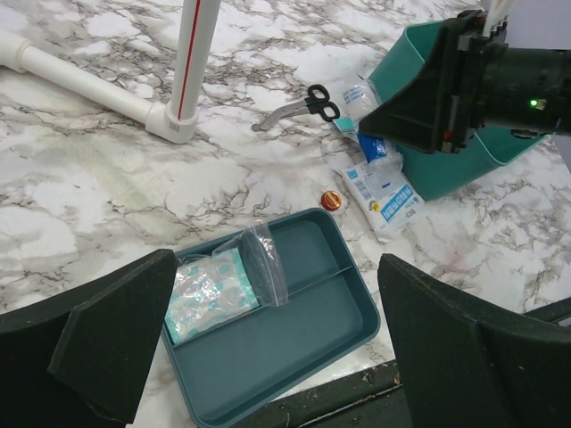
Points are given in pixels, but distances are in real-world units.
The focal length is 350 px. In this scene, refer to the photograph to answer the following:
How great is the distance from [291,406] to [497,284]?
0.36 meters

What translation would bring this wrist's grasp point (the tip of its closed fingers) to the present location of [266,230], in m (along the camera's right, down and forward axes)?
(-0.015, -0.006, 0.202)

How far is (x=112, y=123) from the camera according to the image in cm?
37.7

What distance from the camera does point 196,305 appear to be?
0.33 m

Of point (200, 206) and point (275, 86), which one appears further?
point (275, 86)

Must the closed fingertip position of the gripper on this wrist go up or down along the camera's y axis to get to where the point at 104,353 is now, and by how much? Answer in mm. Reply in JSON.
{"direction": "down", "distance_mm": 18}

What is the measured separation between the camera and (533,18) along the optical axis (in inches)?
30.81

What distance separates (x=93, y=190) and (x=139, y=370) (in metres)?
0.28

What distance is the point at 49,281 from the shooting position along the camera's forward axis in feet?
0.99

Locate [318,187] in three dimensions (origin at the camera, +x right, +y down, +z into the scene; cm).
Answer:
(4.0, -3.9, 45.2)

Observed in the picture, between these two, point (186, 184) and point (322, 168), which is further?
point (322, 168)

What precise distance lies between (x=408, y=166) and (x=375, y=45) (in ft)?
0.85

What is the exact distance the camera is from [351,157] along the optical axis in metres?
0.49

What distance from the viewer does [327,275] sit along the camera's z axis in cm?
40.8

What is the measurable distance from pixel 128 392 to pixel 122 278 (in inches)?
1.42

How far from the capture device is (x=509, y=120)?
253 millimetres

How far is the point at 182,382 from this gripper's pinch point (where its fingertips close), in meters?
0.20

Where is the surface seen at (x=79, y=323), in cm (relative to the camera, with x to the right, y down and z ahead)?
(-5.0, 2.5, 8.3)

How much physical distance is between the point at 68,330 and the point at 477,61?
277mm

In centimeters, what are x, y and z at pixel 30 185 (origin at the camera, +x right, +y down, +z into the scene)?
(-24.1, -3.1, 32.4)

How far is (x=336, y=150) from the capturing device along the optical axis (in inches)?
19.25

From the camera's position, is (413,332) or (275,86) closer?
(413,332)

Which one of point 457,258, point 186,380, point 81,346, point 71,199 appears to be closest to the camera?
point 81,346

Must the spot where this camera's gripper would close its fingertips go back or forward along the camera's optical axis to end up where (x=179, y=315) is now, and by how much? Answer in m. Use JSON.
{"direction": "forward", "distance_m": 0.176}

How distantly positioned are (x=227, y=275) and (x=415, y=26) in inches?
15.69

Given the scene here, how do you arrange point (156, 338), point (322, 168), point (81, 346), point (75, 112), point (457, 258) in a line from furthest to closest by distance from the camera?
point (457, 258) > point (322, 168) > point (75, 112) > point (156, 338) > point (81, 346)

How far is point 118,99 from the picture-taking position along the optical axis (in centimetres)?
36.2
